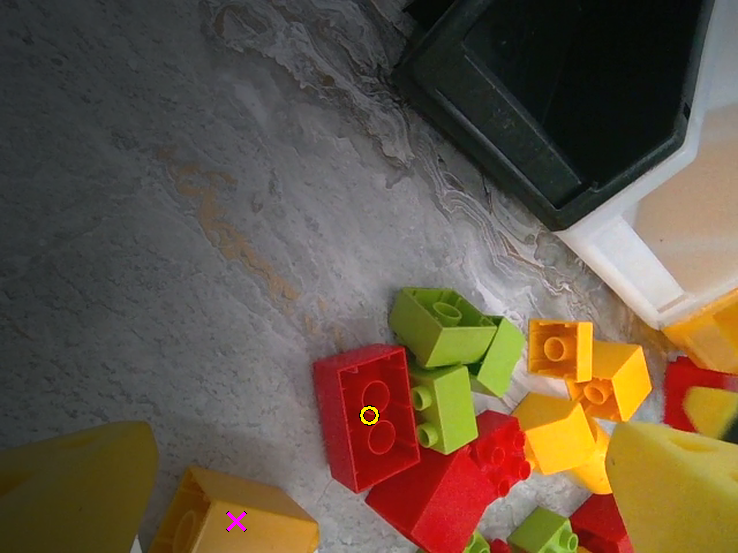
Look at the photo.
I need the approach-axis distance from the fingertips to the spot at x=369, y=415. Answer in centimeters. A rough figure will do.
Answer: About 7 cm
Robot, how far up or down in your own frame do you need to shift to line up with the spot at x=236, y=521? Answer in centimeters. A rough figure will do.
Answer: Down 5 cm
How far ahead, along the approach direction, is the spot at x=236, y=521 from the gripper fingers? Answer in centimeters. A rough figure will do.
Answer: About 2 cm
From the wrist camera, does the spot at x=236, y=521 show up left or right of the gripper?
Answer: Left
